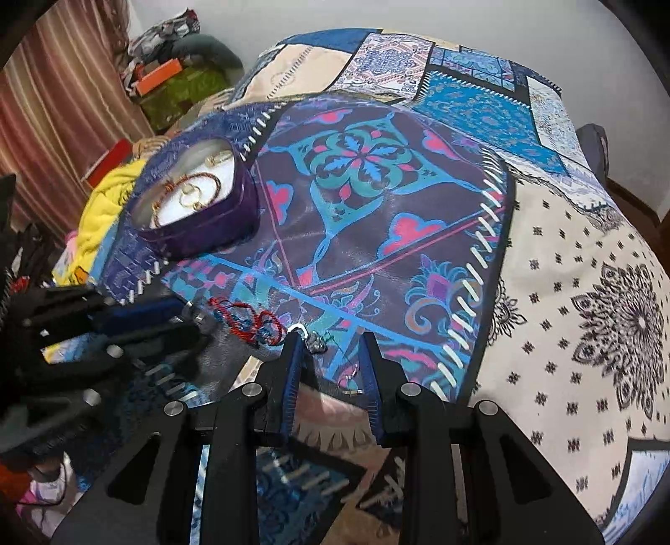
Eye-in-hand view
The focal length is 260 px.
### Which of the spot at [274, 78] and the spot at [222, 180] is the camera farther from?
the spot at [274, 78]

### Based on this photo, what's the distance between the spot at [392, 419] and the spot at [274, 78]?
around 59.7cm

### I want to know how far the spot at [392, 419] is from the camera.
around 6.9cm

